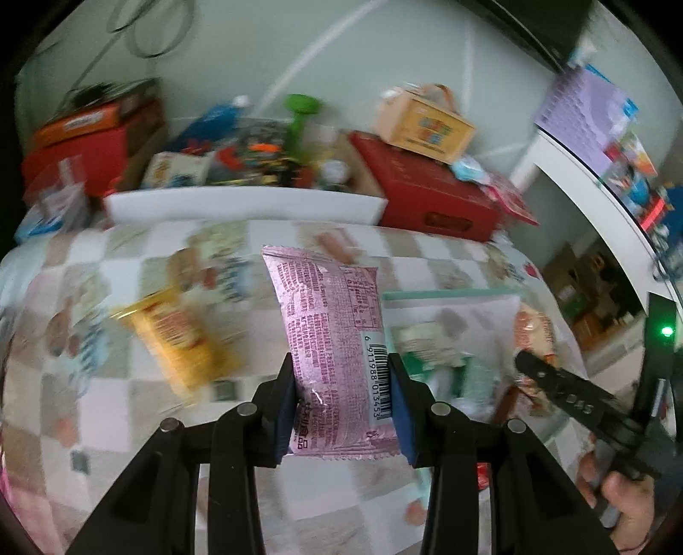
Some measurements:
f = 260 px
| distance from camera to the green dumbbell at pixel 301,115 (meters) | 0.45 |
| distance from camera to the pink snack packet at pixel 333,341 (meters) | 0.10 |
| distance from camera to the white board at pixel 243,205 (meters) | 0.31 |
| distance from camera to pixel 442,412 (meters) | 0.07 |
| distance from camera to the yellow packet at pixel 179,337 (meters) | 0.17 |
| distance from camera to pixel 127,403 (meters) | 0.15 |
